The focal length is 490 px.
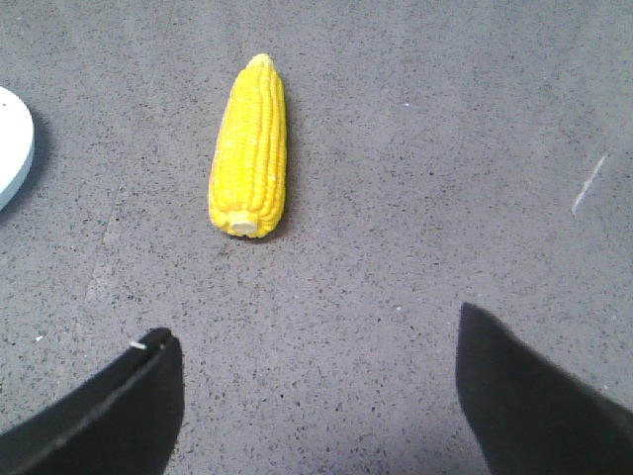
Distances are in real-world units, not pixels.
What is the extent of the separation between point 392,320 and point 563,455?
0.763ft

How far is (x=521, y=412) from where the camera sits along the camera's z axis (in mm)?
87

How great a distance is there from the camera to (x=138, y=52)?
0.466m

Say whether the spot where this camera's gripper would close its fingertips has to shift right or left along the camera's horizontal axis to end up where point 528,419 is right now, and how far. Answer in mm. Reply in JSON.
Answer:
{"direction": "right", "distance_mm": 34}

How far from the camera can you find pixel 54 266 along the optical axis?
327mm

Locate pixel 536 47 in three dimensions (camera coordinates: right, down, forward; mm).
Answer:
(215, -171, 472)

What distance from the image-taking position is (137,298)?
1.026 ft

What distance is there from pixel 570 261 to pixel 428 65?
0.224 metres

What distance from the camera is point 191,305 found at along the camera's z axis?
310mm

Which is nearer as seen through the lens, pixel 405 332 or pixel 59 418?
pixel 59 418

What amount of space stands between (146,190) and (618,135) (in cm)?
37.8

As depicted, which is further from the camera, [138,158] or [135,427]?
[138,158]

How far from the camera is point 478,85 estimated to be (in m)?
0.439

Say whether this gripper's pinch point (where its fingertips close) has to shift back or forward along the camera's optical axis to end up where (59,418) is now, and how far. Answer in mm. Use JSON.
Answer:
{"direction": "back", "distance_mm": 40}

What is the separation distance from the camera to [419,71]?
1.478 feet

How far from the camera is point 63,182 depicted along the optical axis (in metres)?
0.371

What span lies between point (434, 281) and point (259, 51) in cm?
28.4

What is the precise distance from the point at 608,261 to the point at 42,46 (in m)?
0.520

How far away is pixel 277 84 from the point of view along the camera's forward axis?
15.35 inches

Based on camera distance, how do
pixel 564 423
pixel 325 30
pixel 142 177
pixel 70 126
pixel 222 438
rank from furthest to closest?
pixel 325 30 > pixel 70 126 > pixel 142 177 > pixel 222 438 > pixel 564 423

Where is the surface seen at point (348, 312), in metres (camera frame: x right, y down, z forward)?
(0.022, 0.054, 0.307)

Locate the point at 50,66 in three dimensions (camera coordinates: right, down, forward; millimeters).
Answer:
(-242, -147, 454)

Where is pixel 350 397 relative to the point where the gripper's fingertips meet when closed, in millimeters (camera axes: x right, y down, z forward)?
(18, 65, 160)

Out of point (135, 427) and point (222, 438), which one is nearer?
point (135, 427)

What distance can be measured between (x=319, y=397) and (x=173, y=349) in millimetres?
185

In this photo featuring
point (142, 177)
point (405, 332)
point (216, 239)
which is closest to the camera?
point (405, 332)

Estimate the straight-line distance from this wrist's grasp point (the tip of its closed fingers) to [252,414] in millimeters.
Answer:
174
